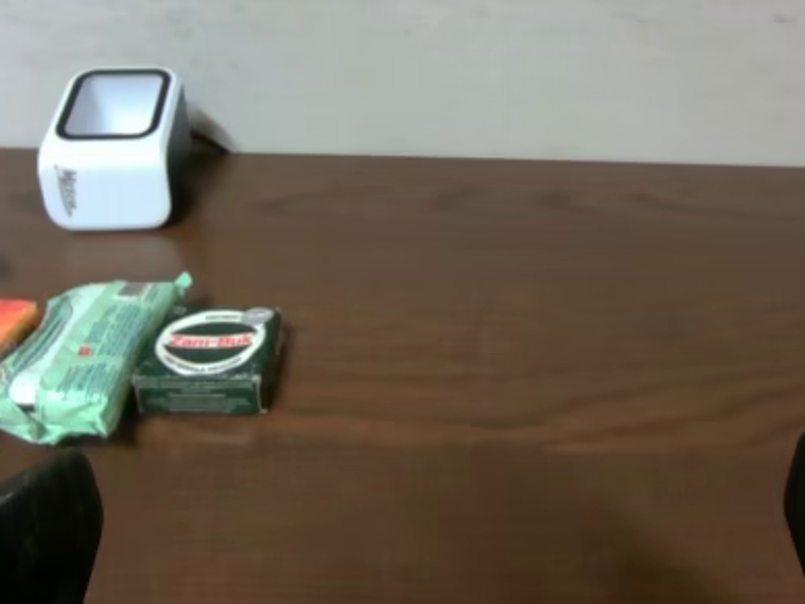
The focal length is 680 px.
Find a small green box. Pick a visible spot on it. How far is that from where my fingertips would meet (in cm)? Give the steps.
Where the fingertips would meet: at (430, 508), depth ~ 9.5 cm
Small green box: at (204, 370), depth ~ 32.4 cm
Forward = object depth - fingertip depth = 32.4 - 9.5 = 22.9 cm
Right of the fingertips ~ -10.9 cm
Down from the fingertips ~ 1.8 cm
Distance = sqrt(forward**2 + right**2 + down**2) = sqrt(22.9**2 + (-10.9)**2 + 1.8**2) = 25.4 cm
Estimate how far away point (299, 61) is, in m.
0.574
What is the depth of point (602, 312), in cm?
41.2
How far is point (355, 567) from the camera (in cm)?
26.2
